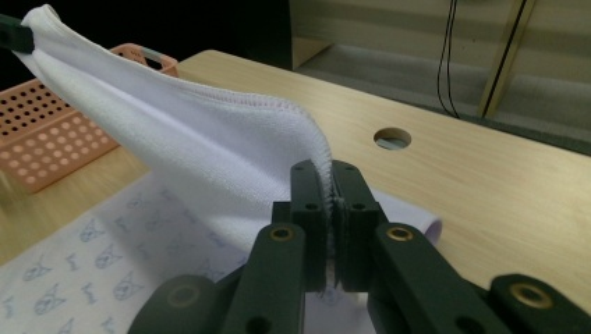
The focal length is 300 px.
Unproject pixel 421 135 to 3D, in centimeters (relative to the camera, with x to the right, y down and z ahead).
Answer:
(17.1, -4.2, 40.8)

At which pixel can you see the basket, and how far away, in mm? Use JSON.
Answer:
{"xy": [49, 132], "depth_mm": 410}

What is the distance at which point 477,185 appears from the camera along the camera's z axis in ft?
1.095

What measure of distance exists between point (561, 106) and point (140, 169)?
1732mm

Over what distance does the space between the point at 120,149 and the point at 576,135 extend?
1618 millimetres

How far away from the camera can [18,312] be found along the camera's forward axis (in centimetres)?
29.6

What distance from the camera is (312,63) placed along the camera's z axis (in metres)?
2.029

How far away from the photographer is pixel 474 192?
32.8cm

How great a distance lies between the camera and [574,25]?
3.394 feet

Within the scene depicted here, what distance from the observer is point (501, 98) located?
1.364 meters

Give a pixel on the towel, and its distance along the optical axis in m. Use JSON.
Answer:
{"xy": [188, 139], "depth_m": 0.133}

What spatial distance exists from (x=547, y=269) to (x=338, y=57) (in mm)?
1950

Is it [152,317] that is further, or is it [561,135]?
[561,135]

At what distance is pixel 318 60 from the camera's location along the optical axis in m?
2.048

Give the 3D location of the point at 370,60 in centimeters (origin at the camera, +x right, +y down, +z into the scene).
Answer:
(48.0, -68.0, 193.6)

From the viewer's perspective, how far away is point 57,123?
16.26 inches

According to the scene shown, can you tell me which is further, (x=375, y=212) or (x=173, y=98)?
(x=173, y=98)

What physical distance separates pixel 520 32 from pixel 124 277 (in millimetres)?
1444

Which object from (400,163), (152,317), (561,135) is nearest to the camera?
(152,317)
